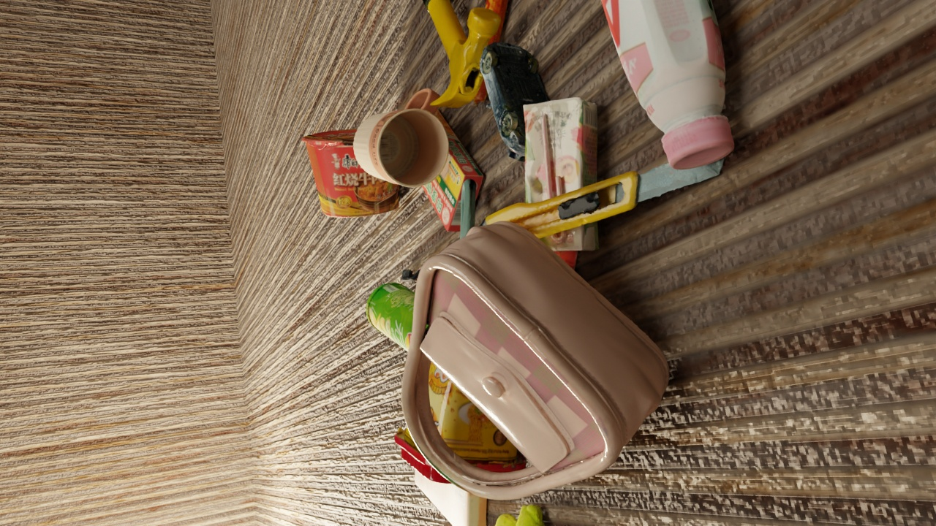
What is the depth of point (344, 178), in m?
0.880
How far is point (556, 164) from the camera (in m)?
0.525
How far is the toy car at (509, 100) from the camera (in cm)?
60.8
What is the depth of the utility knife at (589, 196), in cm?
49.7
